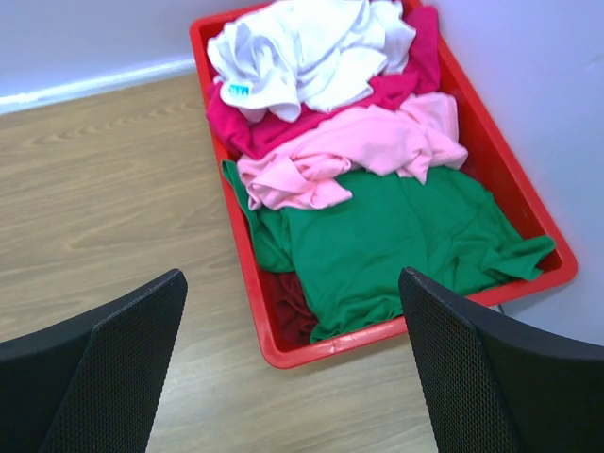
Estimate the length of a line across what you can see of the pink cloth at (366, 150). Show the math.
Physical size ≈ 24.3 cm
Edge pixels: (243, 182), (457, 127)
Size in the image = √((457 - 243)² + (182 - 127)²) = 221 px
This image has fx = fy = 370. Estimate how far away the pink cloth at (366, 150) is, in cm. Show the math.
Depth = focal length · physical size / size in the image = 370 · 24.3 / 221 = 40.7 cm
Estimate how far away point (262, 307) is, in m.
0.324
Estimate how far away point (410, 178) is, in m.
0.388
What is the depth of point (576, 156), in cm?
30.2
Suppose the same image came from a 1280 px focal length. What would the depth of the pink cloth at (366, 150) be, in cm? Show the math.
Depth = focal length · physical size / size in the image = 1280 · 24.3 / 221 = 140.7 cm
